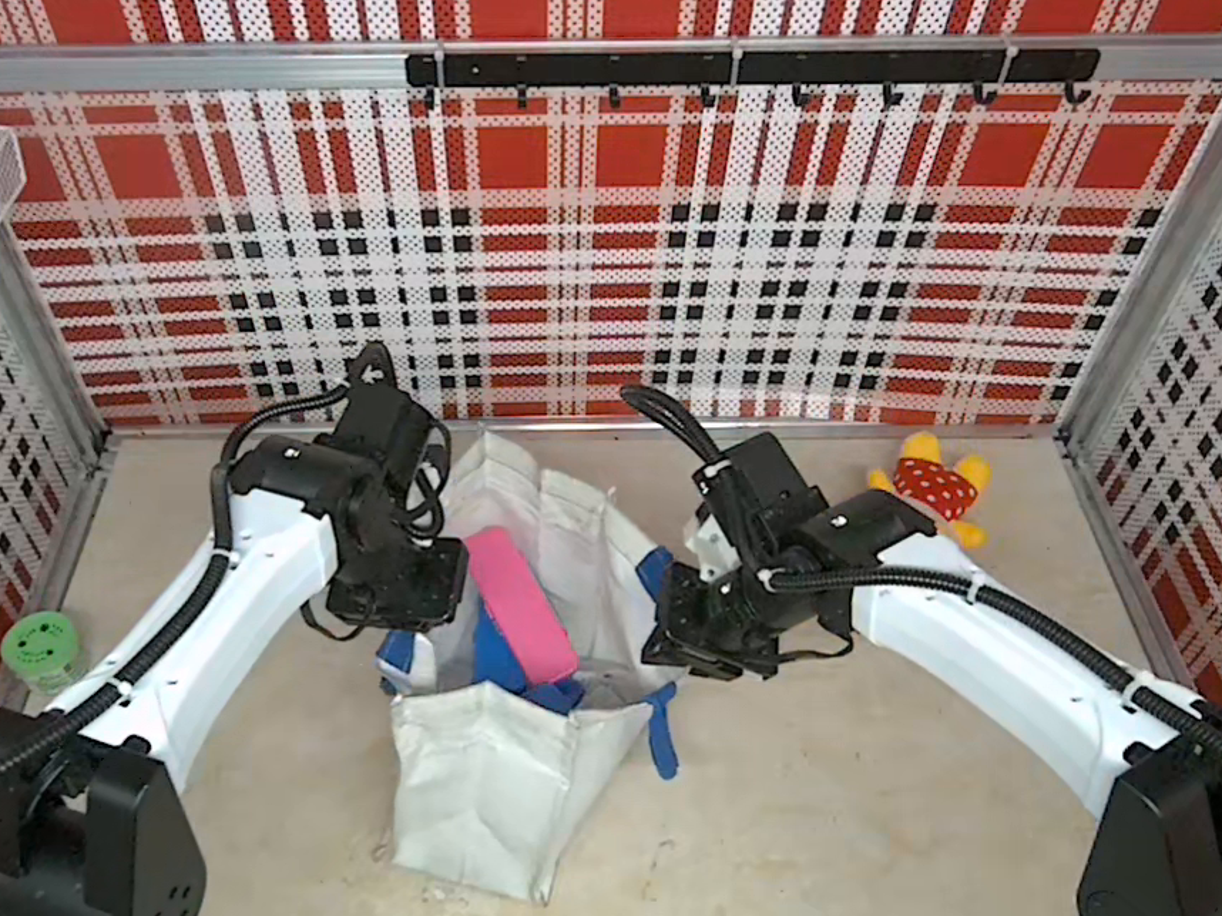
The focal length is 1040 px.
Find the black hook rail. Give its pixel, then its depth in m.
(776, 76), 0.926 m
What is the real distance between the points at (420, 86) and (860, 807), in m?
0.760
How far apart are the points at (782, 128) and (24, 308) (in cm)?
79.1
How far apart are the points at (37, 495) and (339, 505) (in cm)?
73.1
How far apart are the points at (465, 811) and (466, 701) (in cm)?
16.9
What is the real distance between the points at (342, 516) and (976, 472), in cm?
77.0
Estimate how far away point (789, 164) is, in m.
1.019
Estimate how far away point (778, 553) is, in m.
0.652
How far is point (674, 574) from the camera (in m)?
0.777
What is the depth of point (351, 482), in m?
0.617
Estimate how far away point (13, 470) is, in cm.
112.6
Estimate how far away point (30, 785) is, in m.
0.505
